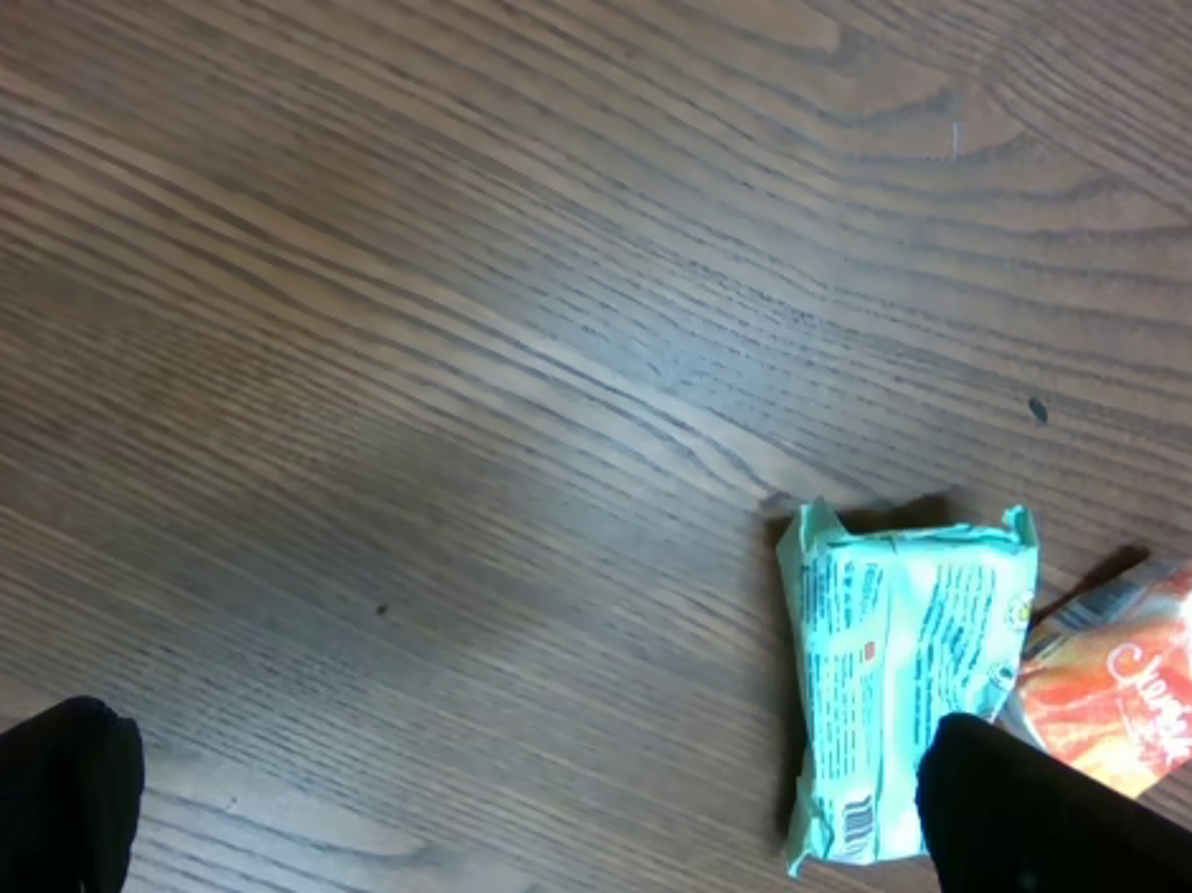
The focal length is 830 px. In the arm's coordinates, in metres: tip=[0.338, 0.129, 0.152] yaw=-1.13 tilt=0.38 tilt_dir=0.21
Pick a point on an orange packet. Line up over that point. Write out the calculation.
Orange packet: pixel (1147, 673)
Where the gripper would land: (471, 523)
Error right in the picture ≈ 0.205 m
Error up in the picture ≈ -0.044 m
Picture right, in the arm's axes = (cos(yaw), sin(yaw)) = (cos(-1.13), sin(-1.13)) = (0.427, -0.904)
Picture up, in the arm's axes = (-sin(yaw), cos(yaw)) = (0.904, 0.427)
Move = error right · picture right + error up · picture up = 0.205 · (0.427, -0.904) + (-0.044) · (0.904, 0.427) = (0.048, -0.204) m
Target = tip + move = (0.338, 0.129) + (0.048, -0.204) = (0.386, -0.075) m
Distance to move = √(0.048² + (-0.204)²) = 0.210 m
Lined up to begin with (within 0.02 m)? 0.210 ≥ 0.02, so no
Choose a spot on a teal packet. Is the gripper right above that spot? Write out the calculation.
Teal packet: pixel (911, 597)
Where the gripper would land: (471, 523)
Error right in the picture ≈ 0.127 m
Error up in the picture ≈ -0.018 m
Picture right, in the arm's axes = (cos(yaw), sin(yaw)) = (cos(-1.13), sin(-1.13)) = (0.427, -0.904)
Picture up, in the arm's axes = (-sin(yaw), cos(yaw)) = (0.904, 0.427)
Move = error right · picture right + error up · picture up = 0.127 · (0.427, -0.904) + (-0.018) · (0.904, 0.427) = (0.038, -0.122) m
Target = tip + move = (0.338, 0.129) + (0.038, -0.122) = (0.376, 0.007) m
Distance to move = √(0.038² + (-0.122)²) = 0.128 m
Lined up (within 0.02 m)? 0.128 ≥ 0.02, so no
